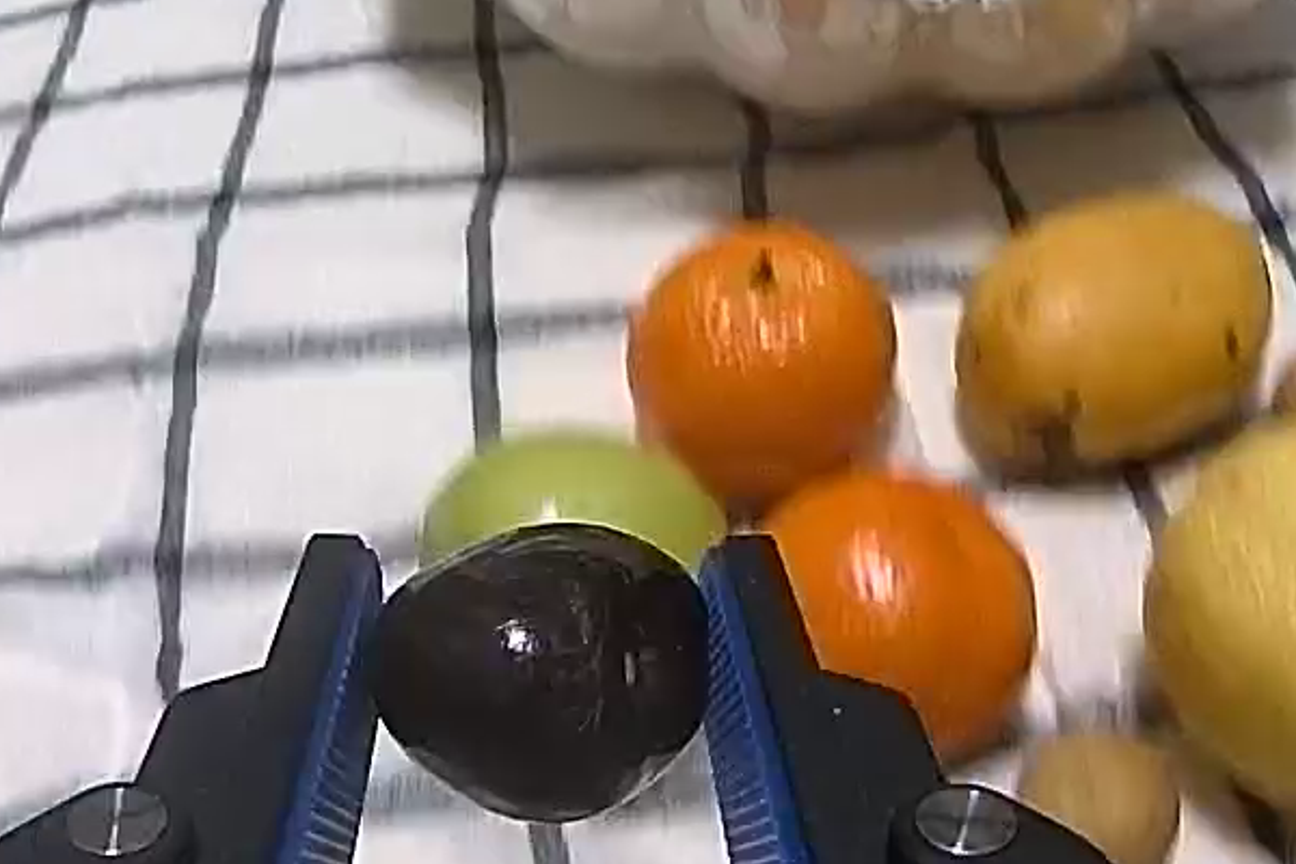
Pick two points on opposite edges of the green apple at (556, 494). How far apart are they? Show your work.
Physical size: about 4.1 cm
Edge pixels: (434, 491), (712, 500)
Apparent size = sqrt((712 - 434)^2 + (500 - 491)^2) = 278 px
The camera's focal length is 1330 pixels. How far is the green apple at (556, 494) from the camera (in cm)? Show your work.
Depth = focal length * physical size / apparent size = 1330 * 4.1 / 278 = 19.6 cm
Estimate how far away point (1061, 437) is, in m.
0.219
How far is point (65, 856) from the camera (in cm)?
6.8
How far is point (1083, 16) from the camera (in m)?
0.246
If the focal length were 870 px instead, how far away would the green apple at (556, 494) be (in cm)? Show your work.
Depth = focal length * physical size / apparent size = 870 * 4.1 / 278 = 12.8 cm
